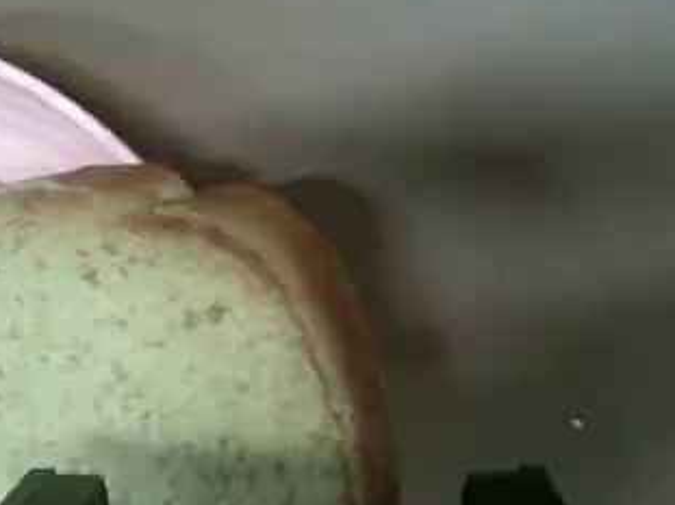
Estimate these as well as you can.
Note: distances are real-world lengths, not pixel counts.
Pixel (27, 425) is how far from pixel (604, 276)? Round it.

approx. 13 cm

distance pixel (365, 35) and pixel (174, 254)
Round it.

approx. 7 cm

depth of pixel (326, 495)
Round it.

approx. 16 cm

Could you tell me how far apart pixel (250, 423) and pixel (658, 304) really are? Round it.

approx. 9 cm

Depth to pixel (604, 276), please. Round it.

approx. 19 cm

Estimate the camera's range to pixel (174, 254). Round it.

approx. 15 cm

